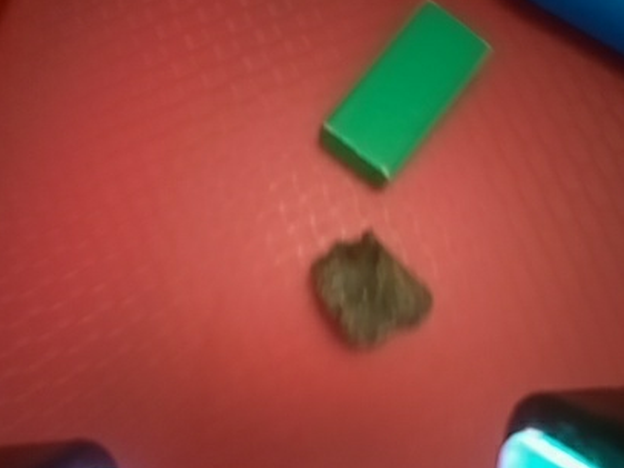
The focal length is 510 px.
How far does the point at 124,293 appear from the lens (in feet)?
0.569

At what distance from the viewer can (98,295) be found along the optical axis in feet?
0.568

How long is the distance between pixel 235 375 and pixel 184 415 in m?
0.022

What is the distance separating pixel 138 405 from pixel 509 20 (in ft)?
0.638

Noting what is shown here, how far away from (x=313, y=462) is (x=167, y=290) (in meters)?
0.078

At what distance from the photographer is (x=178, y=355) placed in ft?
0.560

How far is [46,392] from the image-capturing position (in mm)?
167

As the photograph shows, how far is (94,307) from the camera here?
172 mm

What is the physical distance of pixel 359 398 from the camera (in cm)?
17.0

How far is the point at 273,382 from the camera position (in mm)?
170

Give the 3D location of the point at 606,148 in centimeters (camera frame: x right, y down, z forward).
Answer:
(11.0, -3.3, 18.7)

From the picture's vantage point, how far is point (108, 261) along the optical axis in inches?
6.90

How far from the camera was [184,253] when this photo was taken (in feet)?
0.579

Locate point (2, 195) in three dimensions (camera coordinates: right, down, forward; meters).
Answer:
(-0.109, -0.014, 0.178)

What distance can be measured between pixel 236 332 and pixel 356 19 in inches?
4.79

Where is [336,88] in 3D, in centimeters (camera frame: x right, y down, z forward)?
(0.9, -5.2, 18.8)

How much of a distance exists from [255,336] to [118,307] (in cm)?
4.8

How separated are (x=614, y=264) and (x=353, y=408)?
0.360 ft
